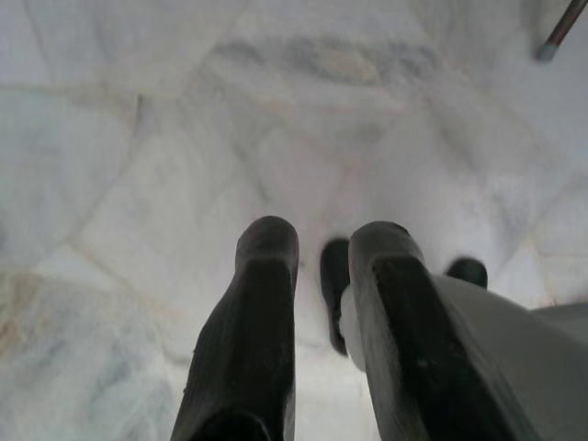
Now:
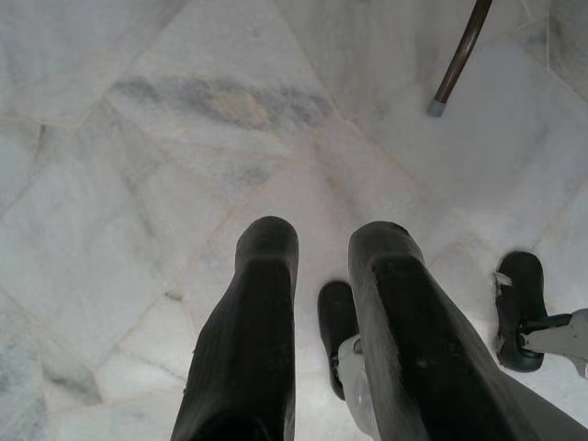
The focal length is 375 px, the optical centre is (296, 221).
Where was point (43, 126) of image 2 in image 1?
[140, 97]
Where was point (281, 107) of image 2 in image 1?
[390, 61]
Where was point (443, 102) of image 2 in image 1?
[557, 44]
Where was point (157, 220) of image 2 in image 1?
[271, 185]
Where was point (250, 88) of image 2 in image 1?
[357, 44]
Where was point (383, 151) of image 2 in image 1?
[495, 99]
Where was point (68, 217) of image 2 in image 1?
[175, 190]
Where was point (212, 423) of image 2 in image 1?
on the gripper
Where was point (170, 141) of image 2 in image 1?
[278, 104]
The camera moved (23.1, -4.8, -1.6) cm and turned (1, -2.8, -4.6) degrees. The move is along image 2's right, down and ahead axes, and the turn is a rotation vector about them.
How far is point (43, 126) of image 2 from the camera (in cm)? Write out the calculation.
Same point in image 1: (140, 97)
Lens distortion: small
Corrected for the turn = (140, 97) rotated by (-1, 2.8, 4.6) degrees = (172, 95)
Parallax in x = 172 - 43 = 129 px
Pixels from centre = 172 - 296 = -124 px
Depth = (focal length × move right - pixels from centre × move ahead) / parallax = (375 × 23.1 - (-124) × (-1.6)) / 129 = (8662.5 - 198.4) / 129 = 8464.1 / 129 = 65.6 cm
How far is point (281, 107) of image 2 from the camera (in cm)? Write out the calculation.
Same point in image 1: (390, 61)
Lens distortion: small
Corrected for the turn = (390, 61) rotated by (-1, 2.8, 4.6) degrees = (421, 75)
Parallax in x = 421 - 281 = 140 px
Pixels from centre = 421 - 296 = 125 px
Depth = (focal length × move right - pixels from centre × move ahead) / parallax = (375 × 23.1 - 125 × (-1.6)) / 140 = (8662.5 - (-200)) / 140 = 8862.5 / 140 = 63.3 cm
